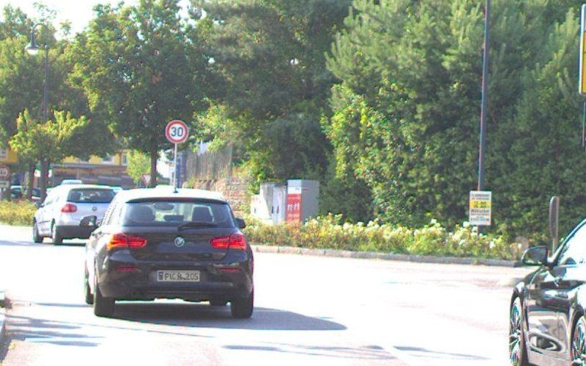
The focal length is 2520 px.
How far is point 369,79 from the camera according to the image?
60870mm

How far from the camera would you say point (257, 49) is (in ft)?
227

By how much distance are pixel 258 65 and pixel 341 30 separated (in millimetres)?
2471

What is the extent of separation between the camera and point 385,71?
199 ft

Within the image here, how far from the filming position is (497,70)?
55787 millimetres

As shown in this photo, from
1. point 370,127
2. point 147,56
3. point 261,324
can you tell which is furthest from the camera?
point 147,56

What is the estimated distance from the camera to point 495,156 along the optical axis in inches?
2215

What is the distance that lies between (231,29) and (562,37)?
50.1 ft

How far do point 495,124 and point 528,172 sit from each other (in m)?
1.62

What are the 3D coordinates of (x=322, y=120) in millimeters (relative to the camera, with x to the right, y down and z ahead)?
(778, -1660, 66866)

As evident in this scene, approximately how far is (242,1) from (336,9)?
2.88 meters

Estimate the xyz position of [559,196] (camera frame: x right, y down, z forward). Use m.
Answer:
(5.74, 0.29, 54.23)

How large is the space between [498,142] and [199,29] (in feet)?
51.8

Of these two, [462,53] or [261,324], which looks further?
[462,53]

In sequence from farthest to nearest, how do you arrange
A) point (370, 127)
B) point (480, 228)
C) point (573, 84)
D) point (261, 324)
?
point (370, 127)
point (480, 228)
point (573, 84)
point (261, 324)

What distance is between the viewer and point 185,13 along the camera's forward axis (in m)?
68.7

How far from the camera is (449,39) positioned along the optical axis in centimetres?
5698

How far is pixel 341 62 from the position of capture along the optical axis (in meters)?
69.0

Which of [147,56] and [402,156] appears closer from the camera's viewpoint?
[402,156]

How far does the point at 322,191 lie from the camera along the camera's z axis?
214 ft

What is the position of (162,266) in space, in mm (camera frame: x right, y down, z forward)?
(-1403, 889, 27041)

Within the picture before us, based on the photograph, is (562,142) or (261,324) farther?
(562,142)

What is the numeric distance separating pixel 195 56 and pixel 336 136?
14.4ft
